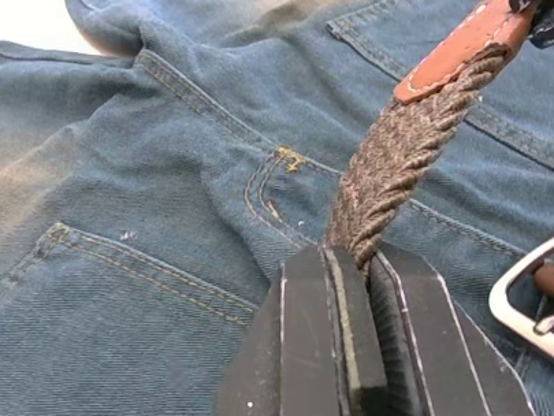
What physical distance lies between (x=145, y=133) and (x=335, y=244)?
0.22 metres

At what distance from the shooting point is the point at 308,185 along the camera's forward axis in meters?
0.23

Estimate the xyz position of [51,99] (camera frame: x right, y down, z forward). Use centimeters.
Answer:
(-13.5, -6.5, 33.4)

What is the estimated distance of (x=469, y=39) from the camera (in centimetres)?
11.4

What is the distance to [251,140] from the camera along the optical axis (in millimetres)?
266

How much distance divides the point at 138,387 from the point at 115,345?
0.073ft

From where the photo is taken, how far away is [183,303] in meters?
0.21

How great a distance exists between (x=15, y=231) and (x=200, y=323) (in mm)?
113

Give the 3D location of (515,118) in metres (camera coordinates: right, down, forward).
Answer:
(0.111, -0.042, 0.246)

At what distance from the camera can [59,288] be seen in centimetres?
22.8

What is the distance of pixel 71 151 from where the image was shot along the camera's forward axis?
289mm

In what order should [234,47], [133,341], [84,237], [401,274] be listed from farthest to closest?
[234,47] > [84,237] > [133,341] > [401,274]

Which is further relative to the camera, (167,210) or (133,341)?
(167,210)

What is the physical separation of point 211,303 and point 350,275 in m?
0.14

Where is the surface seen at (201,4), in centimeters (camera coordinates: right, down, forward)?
(-5.3, -14.3, 39.0)

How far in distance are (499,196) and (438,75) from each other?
11.5 cm

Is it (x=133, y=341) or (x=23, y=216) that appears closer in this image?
(x=133, y=341)

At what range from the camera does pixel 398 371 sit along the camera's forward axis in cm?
6.3

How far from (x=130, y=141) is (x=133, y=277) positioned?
89mm

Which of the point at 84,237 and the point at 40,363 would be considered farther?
the point at 84,237

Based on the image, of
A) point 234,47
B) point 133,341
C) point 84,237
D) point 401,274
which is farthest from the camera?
point 234,47

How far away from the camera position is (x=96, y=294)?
0.22 metres

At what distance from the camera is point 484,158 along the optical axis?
231 mm
